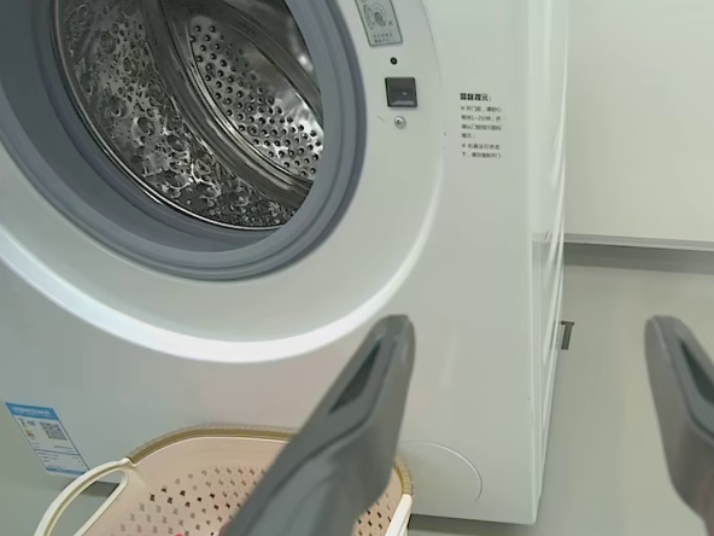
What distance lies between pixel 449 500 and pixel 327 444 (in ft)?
1.76

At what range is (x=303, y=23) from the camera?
400 mm

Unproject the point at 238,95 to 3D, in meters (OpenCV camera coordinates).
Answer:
(-0.151, -0.225, 0.836)

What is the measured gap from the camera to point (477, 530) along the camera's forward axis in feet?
1.95

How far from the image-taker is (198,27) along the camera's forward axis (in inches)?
31.71

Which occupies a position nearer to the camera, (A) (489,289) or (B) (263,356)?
(A) (489,289)

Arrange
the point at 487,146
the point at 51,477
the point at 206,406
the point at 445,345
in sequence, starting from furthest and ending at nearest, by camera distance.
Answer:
the point at 51,477 → the point at 206,406 → the point at 445,345 → the point at 487,146

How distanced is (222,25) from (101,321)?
40.8cm

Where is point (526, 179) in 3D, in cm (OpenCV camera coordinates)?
(11.2, -6.0, 38.6)

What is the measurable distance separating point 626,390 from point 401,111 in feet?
1.75

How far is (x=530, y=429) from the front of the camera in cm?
49.1

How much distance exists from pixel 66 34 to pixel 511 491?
56.6 cm

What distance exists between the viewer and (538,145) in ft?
1.32

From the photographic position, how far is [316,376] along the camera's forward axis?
534 mm

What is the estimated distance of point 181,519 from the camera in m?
0.62

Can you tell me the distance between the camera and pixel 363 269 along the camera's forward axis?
1.594 ft

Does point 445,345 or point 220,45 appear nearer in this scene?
point 445,345

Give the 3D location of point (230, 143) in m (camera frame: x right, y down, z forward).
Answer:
(-0.166, -0.169, 0.869)

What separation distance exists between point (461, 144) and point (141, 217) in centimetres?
31.8

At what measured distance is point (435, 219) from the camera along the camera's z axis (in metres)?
0.42

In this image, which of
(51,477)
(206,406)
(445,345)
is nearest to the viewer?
(445,345)
